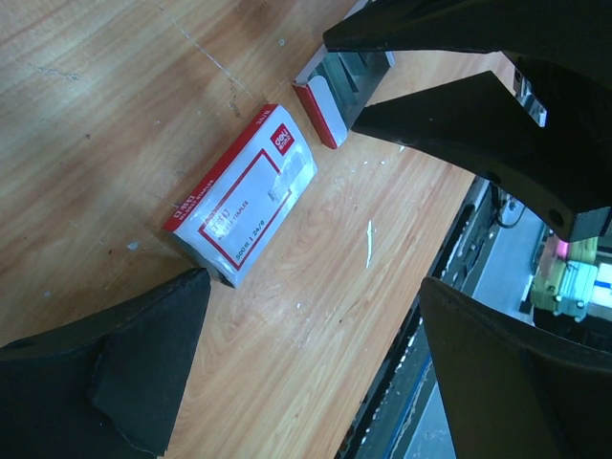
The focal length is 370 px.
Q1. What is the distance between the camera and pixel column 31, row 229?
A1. 10.4 cm.

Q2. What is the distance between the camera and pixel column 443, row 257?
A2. 38.5 cm.

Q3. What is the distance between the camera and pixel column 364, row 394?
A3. 30.1 cm.

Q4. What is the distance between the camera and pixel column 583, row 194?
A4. 13.5 cm.

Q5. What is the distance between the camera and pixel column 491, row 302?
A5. 60.3 cm.

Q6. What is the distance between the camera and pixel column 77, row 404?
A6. 7.1 cm.

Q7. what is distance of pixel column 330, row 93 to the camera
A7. 17.9 cm.

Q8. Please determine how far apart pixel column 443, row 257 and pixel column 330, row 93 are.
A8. 25.9 cm.

